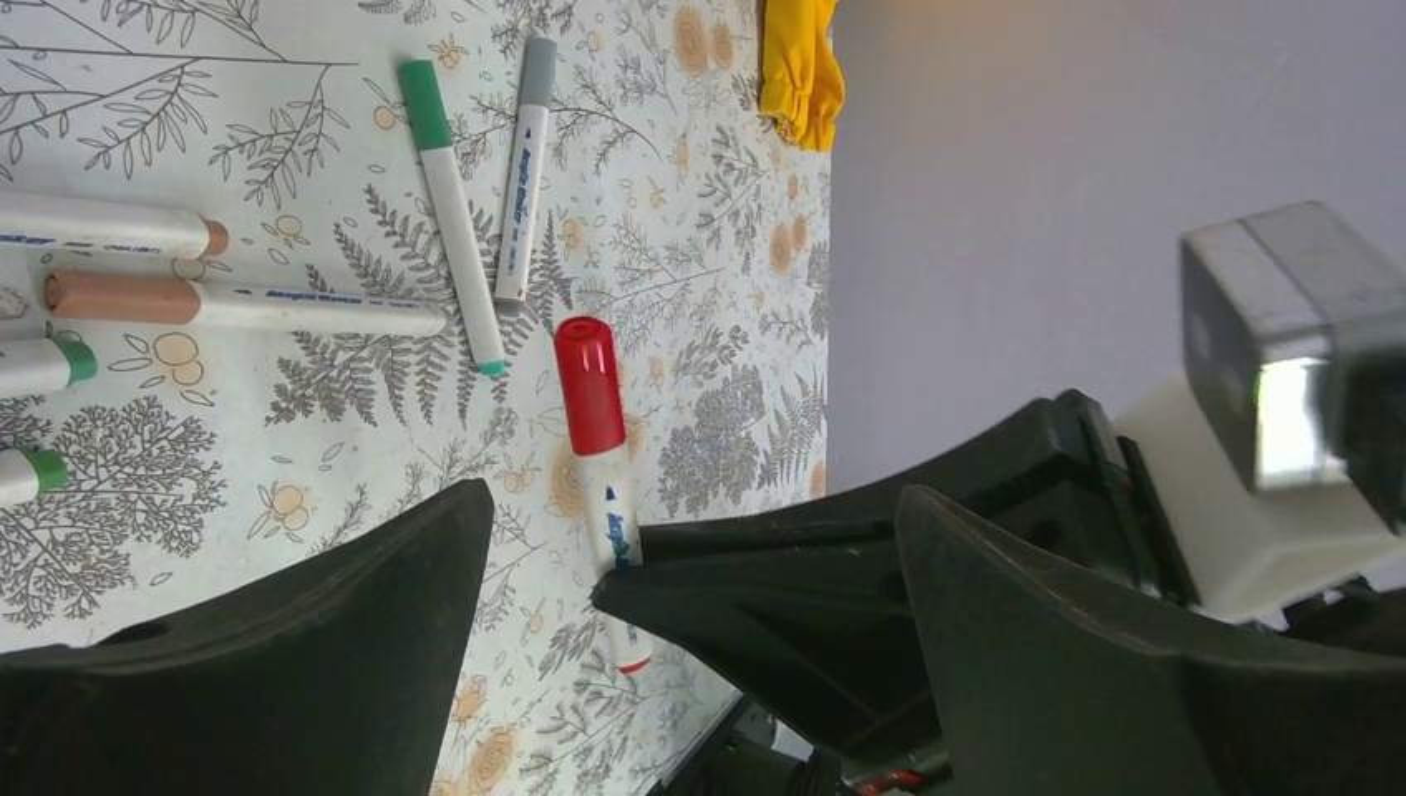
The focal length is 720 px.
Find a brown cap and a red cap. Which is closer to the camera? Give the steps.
Brown cap: at (95, 297), depth ≈ 18.1 cm
Red cap: at (587, 372), depth ≈ 15.1 cm
Comparison: 15.1 < 18.1
Closer: red cap
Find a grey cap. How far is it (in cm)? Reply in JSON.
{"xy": [539, 57], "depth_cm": 31.5}
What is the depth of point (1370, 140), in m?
0.51
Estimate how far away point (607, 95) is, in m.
0.36
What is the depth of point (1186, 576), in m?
0.14
